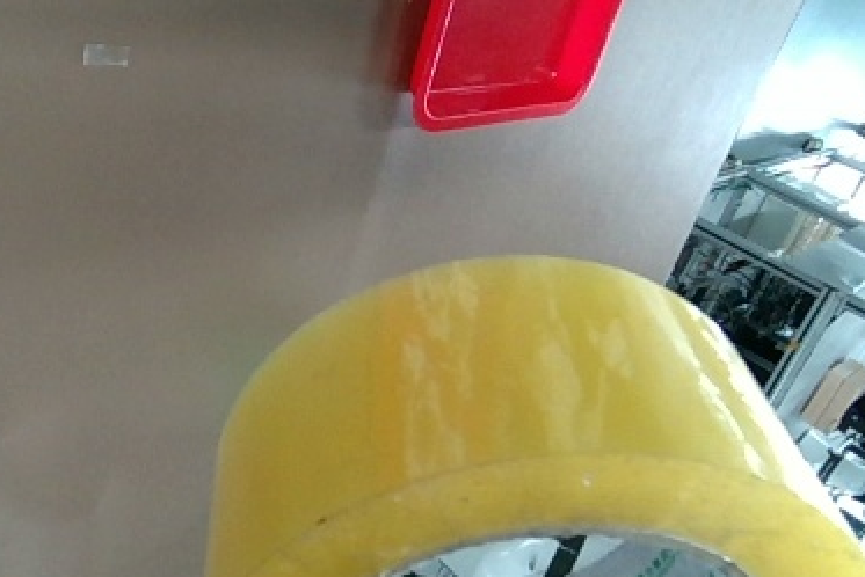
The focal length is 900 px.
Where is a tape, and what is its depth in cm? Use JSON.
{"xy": [499, 397], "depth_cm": 12.0}
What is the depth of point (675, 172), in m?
1.274
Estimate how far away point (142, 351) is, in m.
0.735
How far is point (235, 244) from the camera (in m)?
0.742
